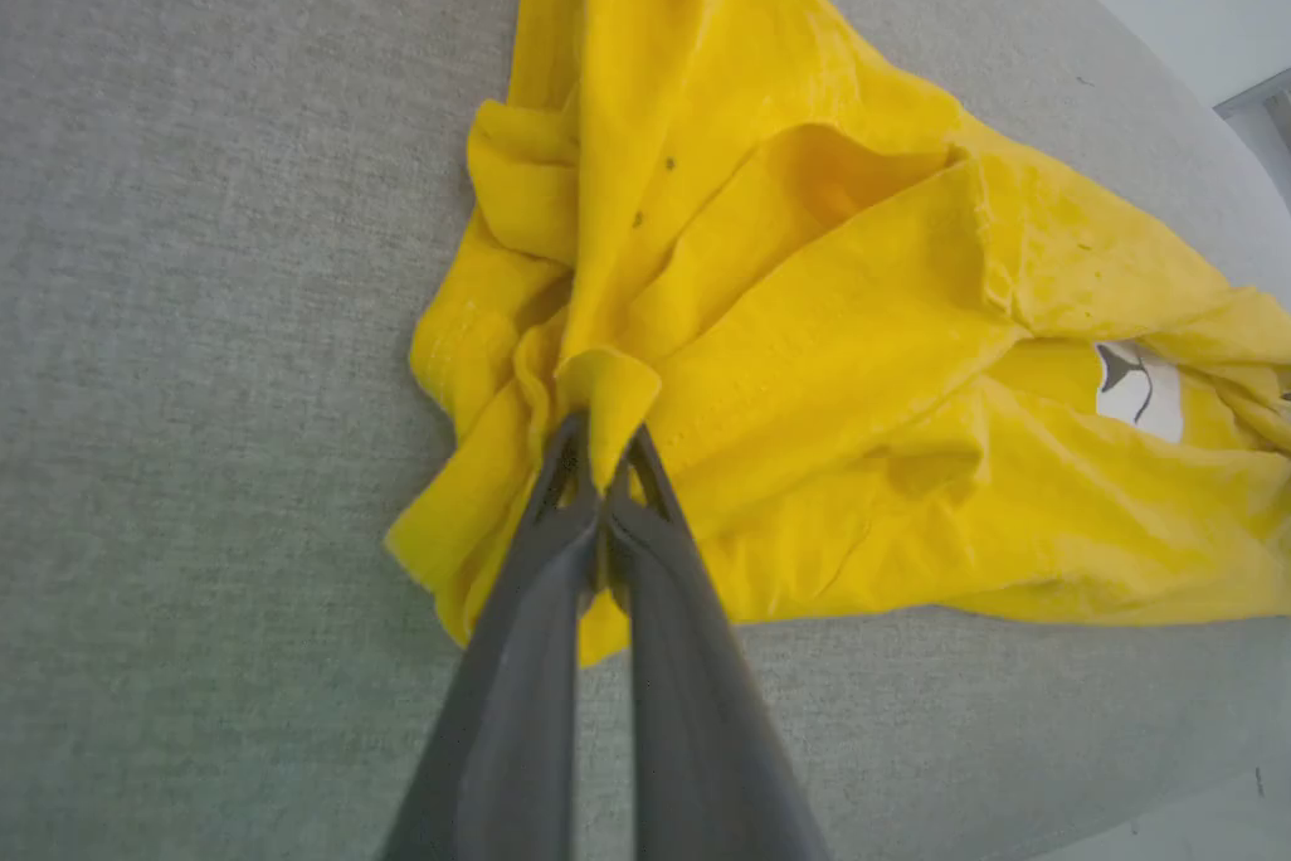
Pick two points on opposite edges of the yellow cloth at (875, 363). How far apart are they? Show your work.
True size ≈ 16.3 cm
Edges: (875, 52), (875, 611)
Size in the image = 611 - 52 = 559 px
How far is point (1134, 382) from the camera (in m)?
0.244
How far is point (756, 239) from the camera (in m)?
0.154
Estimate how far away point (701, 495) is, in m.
0.131
